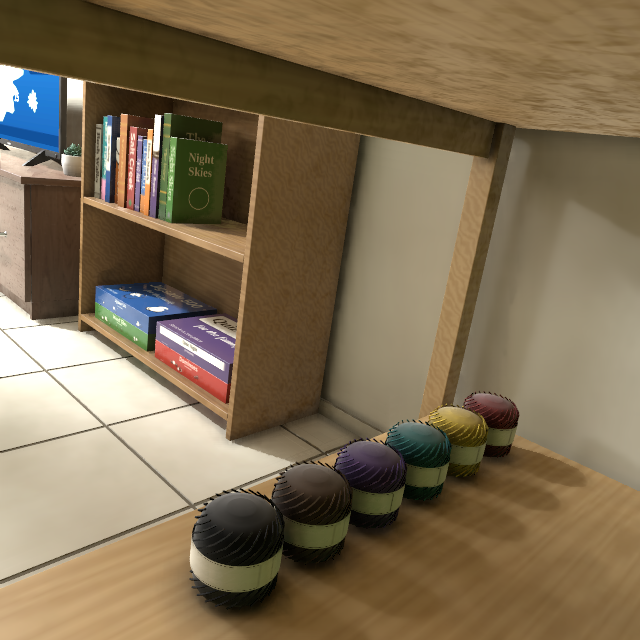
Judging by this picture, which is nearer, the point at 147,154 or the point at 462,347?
the point at 462,347

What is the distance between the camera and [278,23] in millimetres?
435

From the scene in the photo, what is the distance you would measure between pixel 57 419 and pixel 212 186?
672 millimetres

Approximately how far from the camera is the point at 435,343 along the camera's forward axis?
3.543ft

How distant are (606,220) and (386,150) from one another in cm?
48.7

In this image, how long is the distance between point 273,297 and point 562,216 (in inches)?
23.16

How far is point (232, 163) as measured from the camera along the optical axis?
157.7 centimetres

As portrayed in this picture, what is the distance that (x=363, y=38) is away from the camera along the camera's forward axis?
44.4 cm

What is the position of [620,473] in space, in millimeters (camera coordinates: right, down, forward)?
(513, 262, 960)

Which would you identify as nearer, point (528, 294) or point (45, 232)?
point (528, 294)

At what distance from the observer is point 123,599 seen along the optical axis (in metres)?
0.55

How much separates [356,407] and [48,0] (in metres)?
1.08

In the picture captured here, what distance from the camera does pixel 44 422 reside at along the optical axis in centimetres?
122.1

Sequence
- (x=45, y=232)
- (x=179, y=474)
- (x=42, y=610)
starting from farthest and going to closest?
(x=45, y=232)
(x=179, y=474)
(x=42, y=610)

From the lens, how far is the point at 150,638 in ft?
1.68

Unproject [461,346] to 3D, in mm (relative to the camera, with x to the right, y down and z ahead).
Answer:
(269, 50, 1070)

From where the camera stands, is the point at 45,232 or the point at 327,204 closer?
the point at 327,204

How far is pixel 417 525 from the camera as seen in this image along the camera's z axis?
0.73 m

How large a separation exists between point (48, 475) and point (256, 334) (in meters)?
0.48

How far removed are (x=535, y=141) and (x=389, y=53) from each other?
2.001 ft

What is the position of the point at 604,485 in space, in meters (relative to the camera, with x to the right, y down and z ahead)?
(0.453, 0.264, 0.896)

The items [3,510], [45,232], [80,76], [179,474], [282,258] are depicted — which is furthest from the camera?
[45,232]

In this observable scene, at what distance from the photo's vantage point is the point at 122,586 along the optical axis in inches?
22.17
